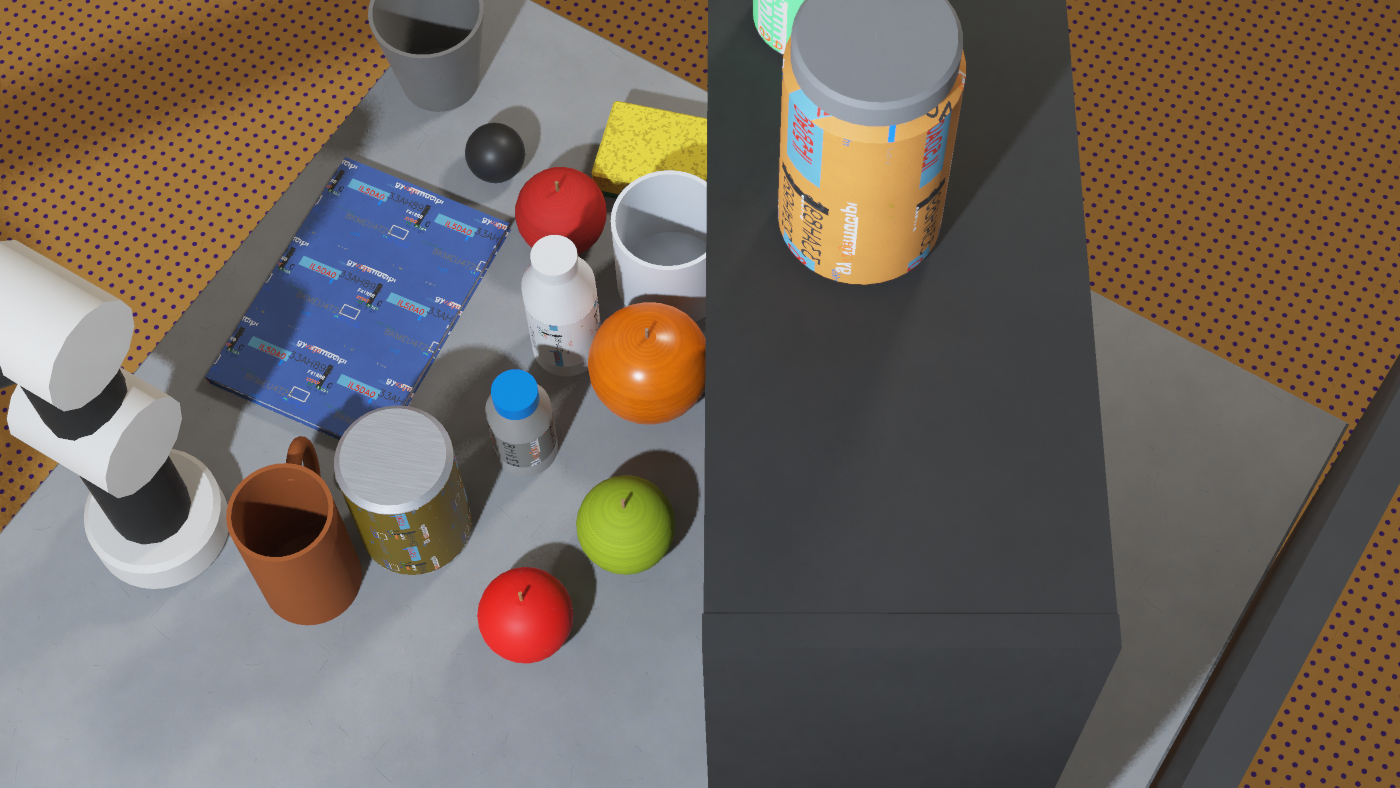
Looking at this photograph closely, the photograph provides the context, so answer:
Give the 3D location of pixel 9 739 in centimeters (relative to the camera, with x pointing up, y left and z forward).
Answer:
(-21.9, 43.8, 135.4)

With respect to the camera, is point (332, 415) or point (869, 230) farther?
point (332, 415)

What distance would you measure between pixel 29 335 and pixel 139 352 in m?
1.310

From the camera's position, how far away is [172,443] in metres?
1.287

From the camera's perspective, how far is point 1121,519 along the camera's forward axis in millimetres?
1409

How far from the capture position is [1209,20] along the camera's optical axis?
258.6cm

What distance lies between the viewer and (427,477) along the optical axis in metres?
1.310

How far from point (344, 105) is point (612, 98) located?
3.476ft

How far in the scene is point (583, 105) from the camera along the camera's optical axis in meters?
1.561

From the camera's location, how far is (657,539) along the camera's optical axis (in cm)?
135.8

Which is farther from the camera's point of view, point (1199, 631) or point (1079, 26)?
point (1079, 26)

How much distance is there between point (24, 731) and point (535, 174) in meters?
0.499

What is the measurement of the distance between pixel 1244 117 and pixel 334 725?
1556mm

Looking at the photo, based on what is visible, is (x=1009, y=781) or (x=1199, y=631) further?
(x=1199, y=631)

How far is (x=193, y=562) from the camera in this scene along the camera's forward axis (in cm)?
138.1

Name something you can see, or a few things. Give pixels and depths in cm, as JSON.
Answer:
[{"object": "jar", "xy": [868, 133], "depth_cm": 79.6}, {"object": "mug", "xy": [662, 237], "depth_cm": 150.6}]

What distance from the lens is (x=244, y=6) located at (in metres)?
2.618

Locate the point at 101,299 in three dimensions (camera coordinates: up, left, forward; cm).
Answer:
(5.1, 32.0, 114.1)
